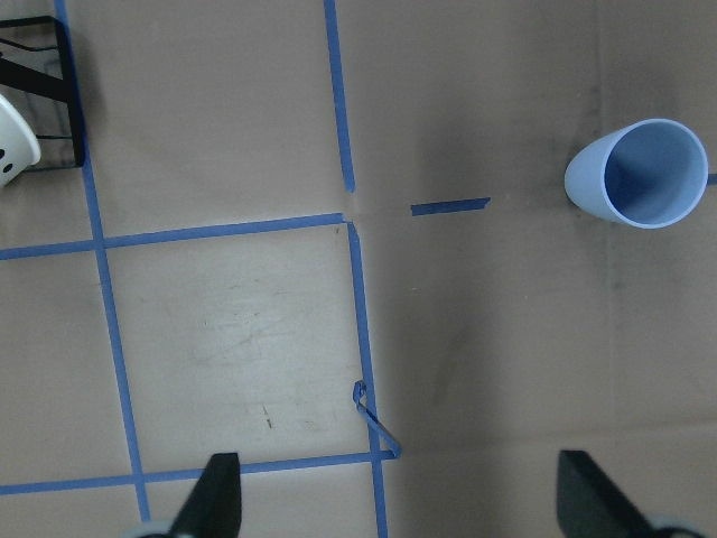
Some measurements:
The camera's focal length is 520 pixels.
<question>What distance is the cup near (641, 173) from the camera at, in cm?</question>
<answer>44.5 centimeters.</answer>
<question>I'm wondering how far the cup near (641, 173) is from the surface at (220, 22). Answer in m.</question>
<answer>0.392 meters.</answer>
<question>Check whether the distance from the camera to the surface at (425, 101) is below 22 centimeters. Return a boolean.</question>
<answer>False</answer>
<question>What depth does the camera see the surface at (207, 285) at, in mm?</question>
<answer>495 millimeters.</answer>
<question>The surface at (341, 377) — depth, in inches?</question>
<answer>20.0 inches.</answer>
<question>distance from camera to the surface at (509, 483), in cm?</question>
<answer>52.1 centimeters.</answer>
